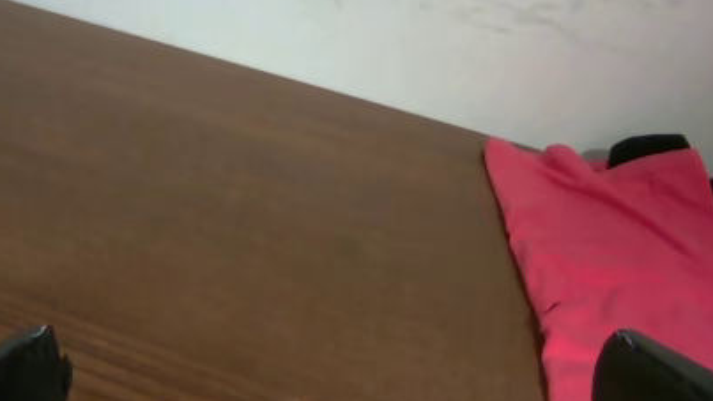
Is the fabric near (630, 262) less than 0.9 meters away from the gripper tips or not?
yes
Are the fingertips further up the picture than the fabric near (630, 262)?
no
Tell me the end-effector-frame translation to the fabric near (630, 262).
0.230 meters right; 0.192 meters down; 0.293 meters forward
